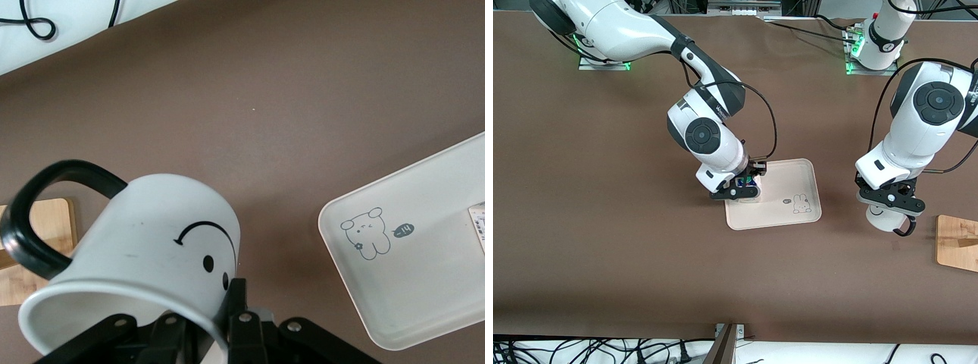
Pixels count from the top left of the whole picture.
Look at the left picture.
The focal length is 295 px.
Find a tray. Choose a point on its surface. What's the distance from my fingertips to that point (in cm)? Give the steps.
Where the fingertips would meet: pixel (226, 296), depth ≈ 16.4 cm
Tray: pixel (423, 273), depth ≈ 39.1 cm
Forward = object depth - fingertip depth = 39.1 - 16.4 = 22.7 cm
Right of the fingertips ≈ 25.1 cm
Down from the fingertips ≈ 5.6 cm
Total distance = √(forward² + right² + down²) = √(22.7² + 25.1² + 5.6²) = 34.3 cm
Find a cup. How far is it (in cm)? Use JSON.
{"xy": [152, 236], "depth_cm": 13.0}
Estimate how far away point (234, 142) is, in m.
0.427
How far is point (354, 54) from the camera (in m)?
0.403
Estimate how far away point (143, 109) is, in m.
0.446
